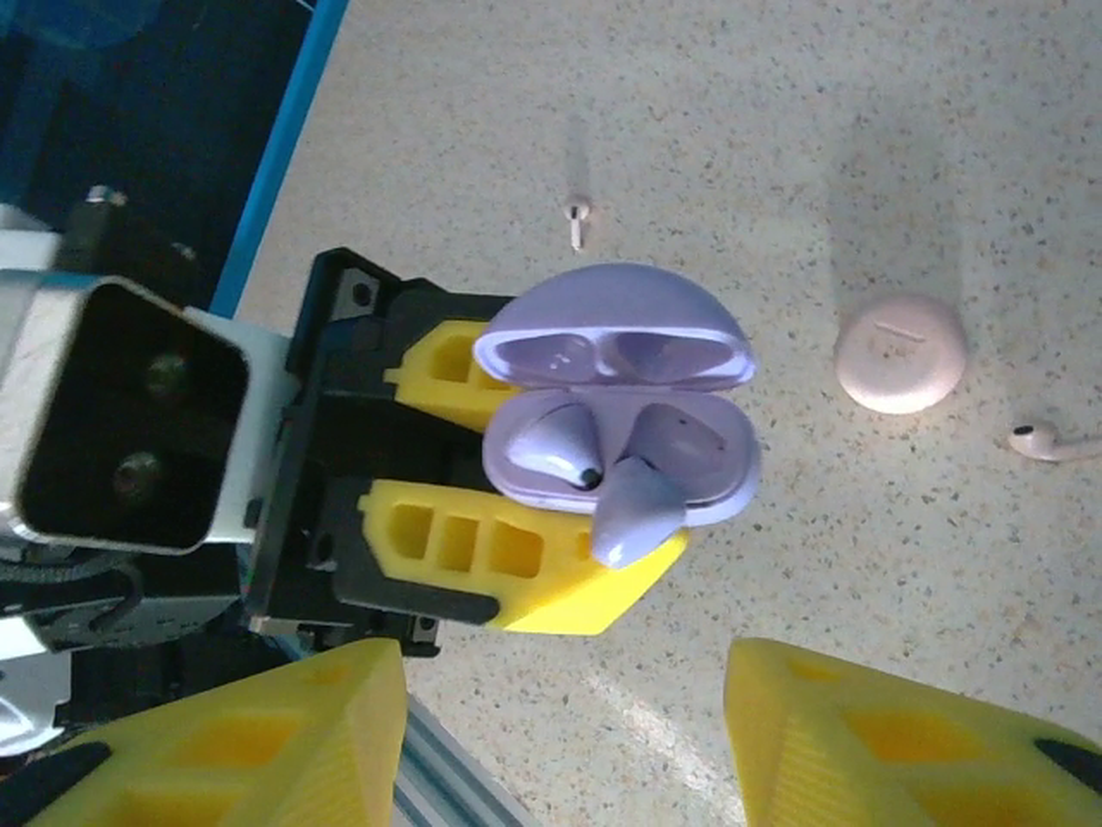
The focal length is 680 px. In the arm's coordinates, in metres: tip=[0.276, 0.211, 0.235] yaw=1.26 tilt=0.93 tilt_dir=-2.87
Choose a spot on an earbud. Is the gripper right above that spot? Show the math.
Earbud: pixel (557, 447)
Going straight down, the gripper lands at: (894, 628)
Error right in the picture ~ -0.007 m
Error up in the picture ~ 0.035 m
Picture right, in the arm's axes = (cos(yaw), sin(yaw)) = (cos(1.26), sin(1.26)) = (0.306, 0.952)
Picture up, in the arm's axes = (-sin(yaw), cos(yaw)) = (-0.952, 0.306)
Move = error right * picture right + error up * picture up = -0.007 * (0.306, 0.952) + 0.035 * (-0.952, 0.306) = (-0.035, 0.004) m
Target = tip + move = (0.276, 0.211) + (-0.035, 0.004) = (0.241, 0.215) m
Length of the move = sqrt((-0.035)**2 + 0.004**2) = 0.035 m
Lined up (within 0.02 m)? 0.035 >= 0.02, so no
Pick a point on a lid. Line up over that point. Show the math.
Lid: pixel (603, 323)
Going straight down, the gripper lands at: (894, 628)
Error right in the picture ~ 0.007 m, after correcting for the viewing angle (in raw pixels, the point is left of the landing spot)
Error up in the picture ~ 0.051 m
Picture right, in the arm's axes = (cos(yaw), sin(yaw)) = (cos(1.26), sin(1.26)) = (0.306, 0.952)
Picture up, in the arm's axes = (-sin(yaw), cos(yaw)) = (-0.952, 0.306)
Move = error right * picture right + error up * picture up = 0.007 * (0.306, 0.952) + 0.051 * (-0.952, 0.306) = (-0.046, 0.022) m
Target = tip + move = (0.276, 0.211) + (-0.046, 0.022) = (0.230, 0.233) m
Length of the move = sqrt((-0.046)**2 + 0.022**2) = 0.051 m
Already lined up (within 0.02 m)? 0.051 >= 0.02, so no
